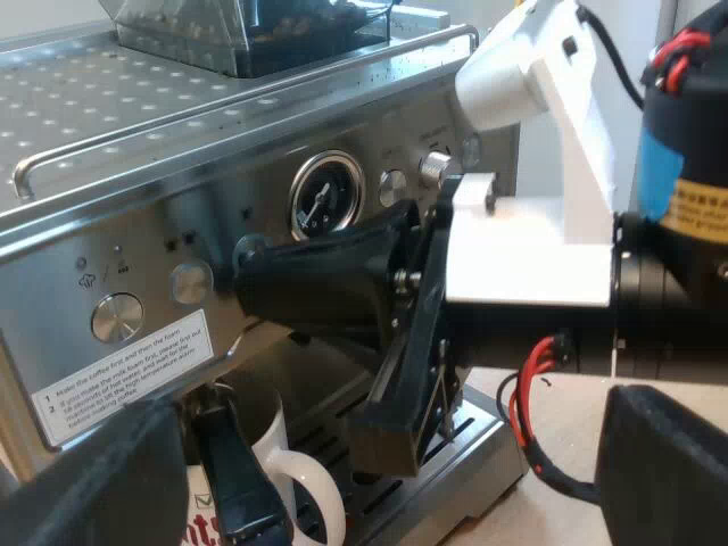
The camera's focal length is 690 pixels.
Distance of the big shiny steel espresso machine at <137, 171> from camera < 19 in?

yep

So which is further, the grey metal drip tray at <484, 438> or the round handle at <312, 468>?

grey metal drip tray

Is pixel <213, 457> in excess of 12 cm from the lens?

yep

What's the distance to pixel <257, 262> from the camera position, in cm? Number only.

27.3

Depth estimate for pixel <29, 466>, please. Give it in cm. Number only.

24.4

